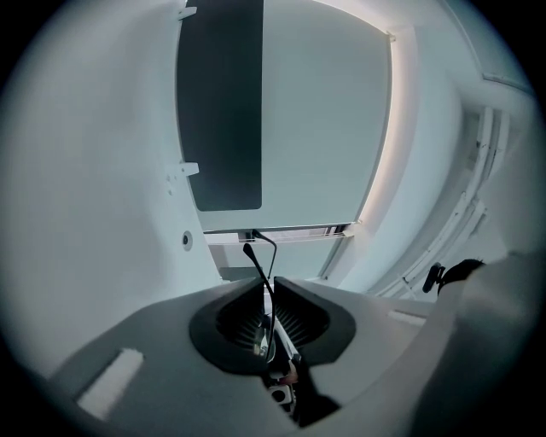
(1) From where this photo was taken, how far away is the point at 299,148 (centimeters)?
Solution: around 50.8 cm
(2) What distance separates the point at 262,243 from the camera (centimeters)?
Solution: around 87.6 cm
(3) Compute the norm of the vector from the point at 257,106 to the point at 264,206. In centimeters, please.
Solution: around 45.0 cm
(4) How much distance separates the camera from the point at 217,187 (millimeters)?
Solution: around 393 mm
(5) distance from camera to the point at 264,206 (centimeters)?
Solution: around 65.9 cm
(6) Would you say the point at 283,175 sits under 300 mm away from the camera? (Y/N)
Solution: N
